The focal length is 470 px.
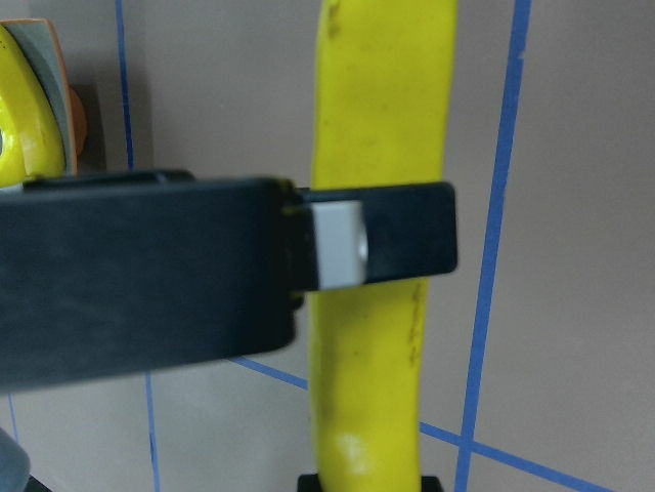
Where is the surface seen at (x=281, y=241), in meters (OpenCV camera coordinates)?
(-0.008, -0.001, 0.084)

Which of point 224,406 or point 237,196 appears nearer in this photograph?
point 237,196

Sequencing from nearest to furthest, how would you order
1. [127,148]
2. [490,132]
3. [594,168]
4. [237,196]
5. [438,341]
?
[237,196] → [594,168] → [490,132] → [438,341] → [127,148]

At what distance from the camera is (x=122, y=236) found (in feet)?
0.231

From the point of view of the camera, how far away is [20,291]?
2.55 inches

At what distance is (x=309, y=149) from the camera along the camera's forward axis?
399 mm

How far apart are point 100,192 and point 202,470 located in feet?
1.960

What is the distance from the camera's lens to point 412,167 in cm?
11.2

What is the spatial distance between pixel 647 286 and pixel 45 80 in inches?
22.30

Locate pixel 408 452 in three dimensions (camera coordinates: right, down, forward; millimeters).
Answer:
(22, 57, 129)

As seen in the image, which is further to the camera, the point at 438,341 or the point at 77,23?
the point at 77,23

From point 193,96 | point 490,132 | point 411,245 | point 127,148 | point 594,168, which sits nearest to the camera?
point 411,245

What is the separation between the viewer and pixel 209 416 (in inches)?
21.62

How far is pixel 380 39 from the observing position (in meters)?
0.104

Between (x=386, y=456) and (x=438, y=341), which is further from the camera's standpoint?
(x=438, y=341)

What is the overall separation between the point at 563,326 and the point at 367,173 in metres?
0.270

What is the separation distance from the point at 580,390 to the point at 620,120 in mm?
180

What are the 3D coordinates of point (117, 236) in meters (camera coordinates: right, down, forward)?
(-0.031, -0.001, 0.070)

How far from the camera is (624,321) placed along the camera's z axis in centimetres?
30.2

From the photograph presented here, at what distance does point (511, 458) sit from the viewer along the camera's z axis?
36.2 centimetres

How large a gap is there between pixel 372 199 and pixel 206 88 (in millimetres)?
393

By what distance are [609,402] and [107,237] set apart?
349 millimetres

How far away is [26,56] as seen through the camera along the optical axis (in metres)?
0.498
